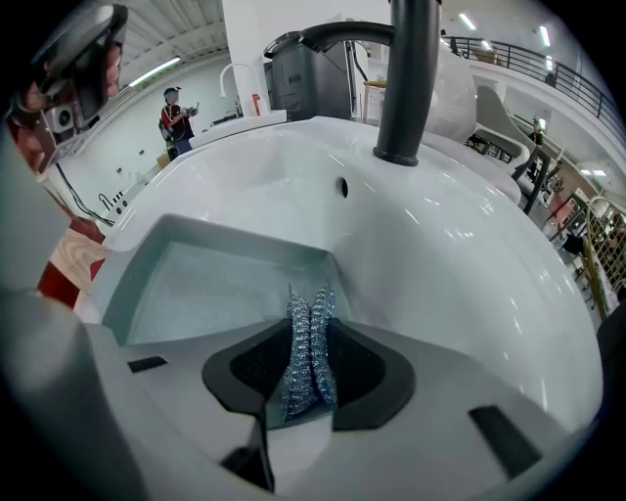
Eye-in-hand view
Prompt: How far into the scene is the steel scrubber at 304,342, counting from the camera, in centimeters? Format: JSON
Response: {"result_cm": 9.1}

Prompt: Guess how far the surface at 331,238 is from the lens. (Unit: centimeters) Format: JSON
Response: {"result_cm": 18.4}

Prompt: What depth does the camera see the surface at 234,136 at, in centimeters? Format: JSON
Response: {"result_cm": 28.6}

Prompt: Pick the nearer of the surface at 432,282 and the surface at 294,226. Format: JSON
Response: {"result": "surface at 432,282"}

Prompt: Relative to the camera, is the surface at 402,257 farther off than the surface at 277,121? Format: JSON
Response: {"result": false}

